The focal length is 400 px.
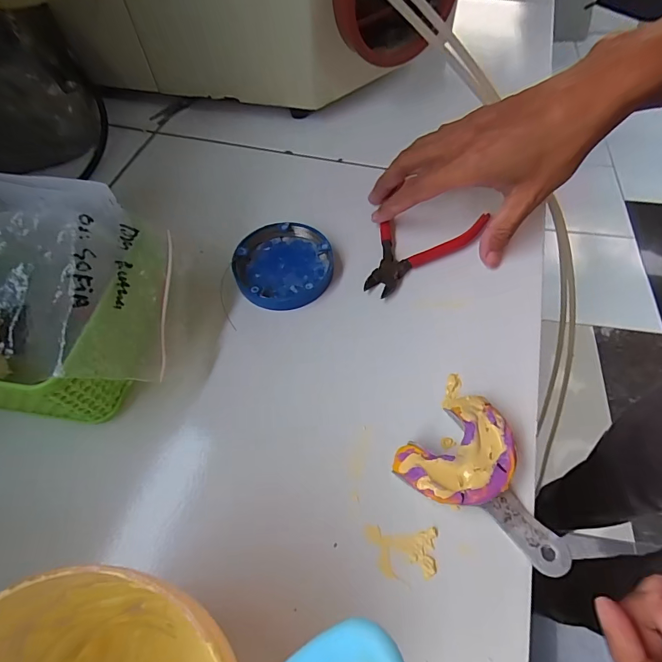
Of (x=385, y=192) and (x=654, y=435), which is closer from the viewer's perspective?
(x=385, y=192)

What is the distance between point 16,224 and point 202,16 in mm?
294

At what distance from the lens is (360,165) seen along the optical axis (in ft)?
1.277

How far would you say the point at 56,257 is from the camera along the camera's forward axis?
0.752ft

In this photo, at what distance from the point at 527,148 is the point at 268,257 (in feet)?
0.659

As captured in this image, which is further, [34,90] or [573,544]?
[573,544]

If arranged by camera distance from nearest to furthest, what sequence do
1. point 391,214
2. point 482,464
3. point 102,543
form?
1. point 482,464
2. point 102,543
3. point 391,214

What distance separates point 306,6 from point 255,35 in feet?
0.237

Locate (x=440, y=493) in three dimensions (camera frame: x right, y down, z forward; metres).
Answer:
(0.058, 0.086, 0.212)

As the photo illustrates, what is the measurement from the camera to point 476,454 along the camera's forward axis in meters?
0.221

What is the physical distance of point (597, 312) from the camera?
1.443m

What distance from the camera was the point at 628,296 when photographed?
1.425 metres

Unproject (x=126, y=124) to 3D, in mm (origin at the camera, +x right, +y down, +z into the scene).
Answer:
(-227, -229, 442)

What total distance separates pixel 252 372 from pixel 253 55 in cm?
34.3

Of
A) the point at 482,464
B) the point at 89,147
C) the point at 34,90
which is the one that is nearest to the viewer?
the point at 482,464

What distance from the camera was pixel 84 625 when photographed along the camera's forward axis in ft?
0.577

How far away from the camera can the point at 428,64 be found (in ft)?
1.286

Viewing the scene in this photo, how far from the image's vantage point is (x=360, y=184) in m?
0.399

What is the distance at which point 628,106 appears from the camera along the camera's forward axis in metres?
0.247

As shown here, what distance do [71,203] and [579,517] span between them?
3.139 feet

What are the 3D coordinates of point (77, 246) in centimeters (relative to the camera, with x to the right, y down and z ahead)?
(-14.5, -4.8, 22.8)

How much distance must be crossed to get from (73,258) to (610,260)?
5.377ft

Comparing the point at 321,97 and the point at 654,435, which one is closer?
the point at 321,97
